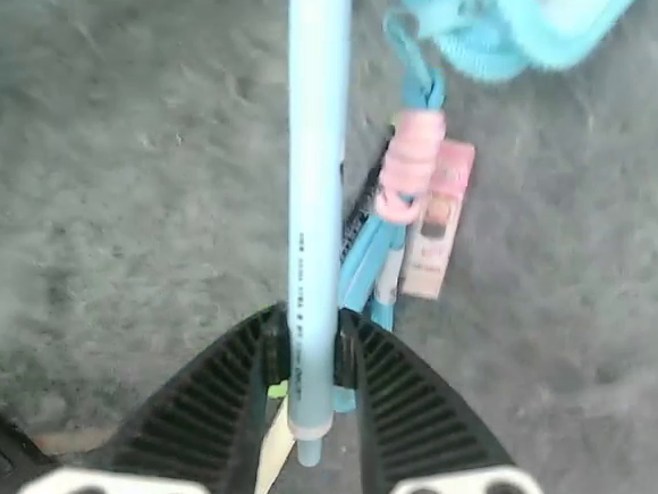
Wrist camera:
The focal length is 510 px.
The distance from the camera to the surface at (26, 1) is 18.1 centimetres.
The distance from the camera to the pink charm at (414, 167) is 16.6 centimetres.
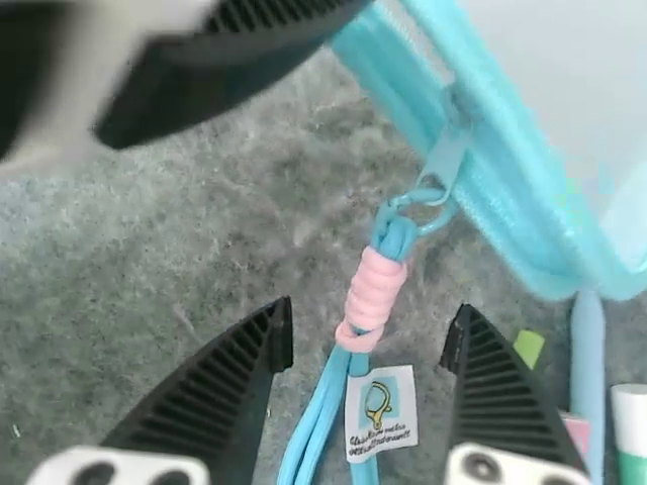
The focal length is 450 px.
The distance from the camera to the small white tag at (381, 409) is 17.0 centimetres.
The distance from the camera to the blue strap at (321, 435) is 16.6 centimetres.
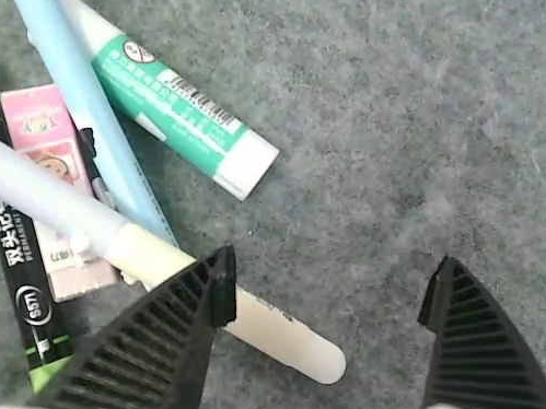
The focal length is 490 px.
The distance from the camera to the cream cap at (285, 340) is 13.9 centimetres.
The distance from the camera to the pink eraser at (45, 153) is 13.5 centimetres.
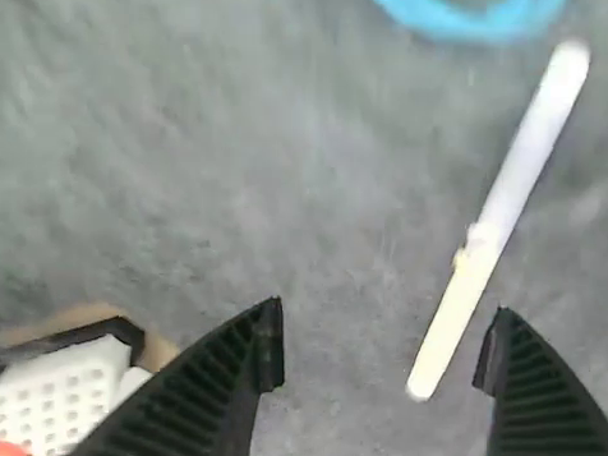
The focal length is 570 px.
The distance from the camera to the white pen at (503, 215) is 20.0 centimetres.
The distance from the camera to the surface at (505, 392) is 9.9 centimetres.
